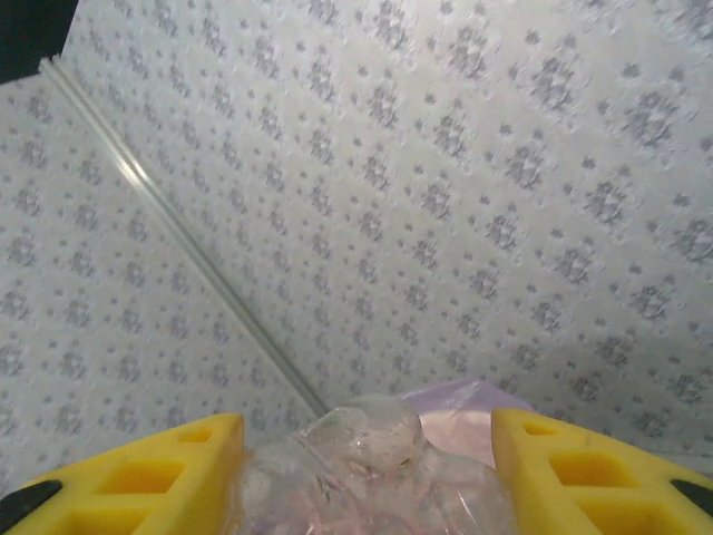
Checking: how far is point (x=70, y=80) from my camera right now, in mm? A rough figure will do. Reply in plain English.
Looking through the camera, point (x=70, y=80) is about 786 mm away.
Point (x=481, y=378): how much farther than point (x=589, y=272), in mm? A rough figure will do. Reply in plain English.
Subtracting the depth of point (x=589, y=272) from that of point (x=481, y=378) gives 198 mm.
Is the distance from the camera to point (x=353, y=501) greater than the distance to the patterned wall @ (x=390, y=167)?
no
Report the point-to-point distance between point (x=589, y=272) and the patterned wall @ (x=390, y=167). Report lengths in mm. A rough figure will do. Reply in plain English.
The actual distance between point (x=589, y=272) and the patterned wall @ (x=390, y=167) is close to 263 mm.
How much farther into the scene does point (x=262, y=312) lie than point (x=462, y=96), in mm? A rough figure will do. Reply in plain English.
With point (x=462, y=96) set to zero depth, point (x=262, y=312) sits at 483 mm.
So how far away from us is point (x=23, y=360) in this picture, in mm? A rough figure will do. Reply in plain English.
Relative to the camera, point (x=23, y=360) sits at a depth of 681 mm.
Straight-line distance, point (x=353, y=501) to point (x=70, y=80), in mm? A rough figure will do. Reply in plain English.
Straight-line distance, point (x=353, y=501) to point (x=70, y=80): 967 mm.
